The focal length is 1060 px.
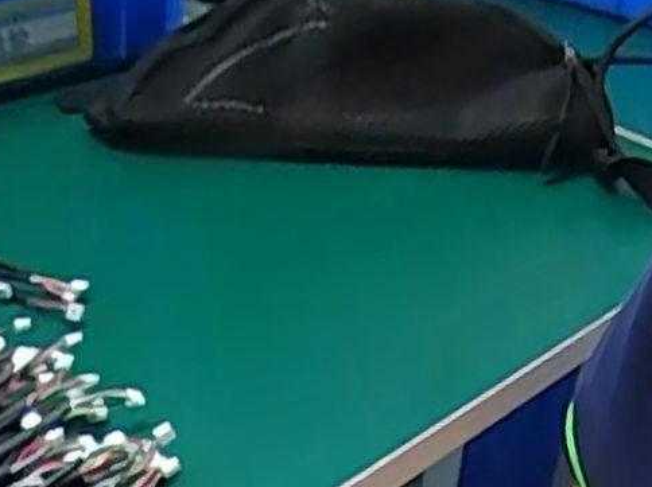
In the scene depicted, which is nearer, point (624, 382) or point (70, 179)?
point (624, 382)

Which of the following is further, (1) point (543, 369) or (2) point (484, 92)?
(2) point (484, 92)

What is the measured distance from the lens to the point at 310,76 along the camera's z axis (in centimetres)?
59.3

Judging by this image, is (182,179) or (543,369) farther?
(182,179)

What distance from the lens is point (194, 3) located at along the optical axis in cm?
84.3

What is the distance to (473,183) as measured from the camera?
58.9 centimetres

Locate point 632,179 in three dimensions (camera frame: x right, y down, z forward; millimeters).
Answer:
(176, -37, 599)

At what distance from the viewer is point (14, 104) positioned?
0.64m

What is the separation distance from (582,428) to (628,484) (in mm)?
45

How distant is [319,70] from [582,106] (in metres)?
0.15

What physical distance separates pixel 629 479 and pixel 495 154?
0.29m

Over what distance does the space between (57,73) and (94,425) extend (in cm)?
32.4

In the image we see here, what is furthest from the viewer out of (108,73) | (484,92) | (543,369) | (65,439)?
(108,73)

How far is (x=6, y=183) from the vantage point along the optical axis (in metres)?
0.59

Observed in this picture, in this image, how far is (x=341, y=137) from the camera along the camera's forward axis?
0.60 meters

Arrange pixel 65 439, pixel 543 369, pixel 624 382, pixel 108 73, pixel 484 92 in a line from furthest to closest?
pixel 108 73, pixel 484 92, pixel 543 369, pixel 65 439, pixel 624 382

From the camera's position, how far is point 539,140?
59.4 cm

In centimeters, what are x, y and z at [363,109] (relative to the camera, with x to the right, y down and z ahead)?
(2.1, -7.5, 59.2)

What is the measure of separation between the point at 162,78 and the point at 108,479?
1.004 ft

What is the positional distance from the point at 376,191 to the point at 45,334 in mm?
215

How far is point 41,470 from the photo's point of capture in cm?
37.0

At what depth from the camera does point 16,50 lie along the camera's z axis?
0.66 meters

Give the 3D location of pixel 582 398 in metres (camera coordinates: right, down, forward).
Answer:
(0.092, 0.056, 0.373)
